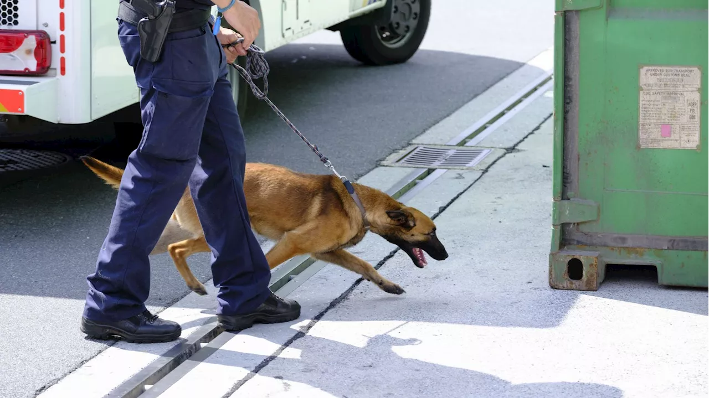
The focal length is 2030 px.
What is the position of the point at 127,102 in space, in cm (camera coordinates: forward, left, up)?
(1168, 130, 56)

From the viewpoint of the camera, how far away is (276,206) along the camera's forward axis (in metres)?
9.26

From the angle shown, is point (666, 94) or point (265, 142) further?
point (265, 142)

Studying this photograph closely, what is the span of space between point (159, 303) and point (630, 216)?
2.13 m

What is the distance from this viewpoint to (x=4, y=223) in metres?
11.1

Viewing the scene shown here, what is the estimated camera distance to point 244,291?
8.19 m

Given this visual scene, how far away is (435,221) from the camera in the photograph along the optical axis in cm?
1122

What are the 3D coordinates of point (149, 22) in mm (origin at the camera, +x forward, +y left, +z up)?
(7094, 715, 617)

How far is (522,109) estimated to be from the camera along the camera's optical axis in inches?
663

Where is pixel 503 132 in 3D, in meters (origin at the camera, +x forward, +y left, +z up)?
(15.52, -1.14, 0.51)

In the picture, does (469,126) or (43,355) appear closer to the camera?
(43,355)

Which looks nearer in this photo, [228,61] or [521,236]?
[228,61]

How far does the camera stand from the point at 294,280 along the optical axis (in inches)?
378

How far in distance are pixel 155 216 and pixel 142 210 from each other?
8 cm

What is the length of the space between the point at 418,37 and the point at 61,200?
927cm

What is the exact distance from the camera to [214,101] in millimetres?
7957

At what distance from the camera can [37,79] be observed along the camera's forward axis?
34.9 feet

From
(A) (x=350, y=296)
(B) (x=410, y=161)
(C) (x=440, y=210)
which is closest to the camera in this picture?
(A) (x=350, y=296)

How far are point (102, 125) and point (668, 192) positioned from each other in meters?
7.06

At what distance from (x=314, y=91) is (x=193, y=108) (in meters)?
10.9

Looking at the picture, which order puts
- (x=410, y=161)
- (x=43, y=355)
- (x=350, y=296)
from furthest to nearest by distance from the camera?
(x=410, y=161), (x=350, y=296), (x=43, y=355)

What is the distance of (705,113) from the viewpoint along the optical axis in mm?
8672

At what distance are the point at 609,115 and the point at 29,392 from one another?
2.99 m
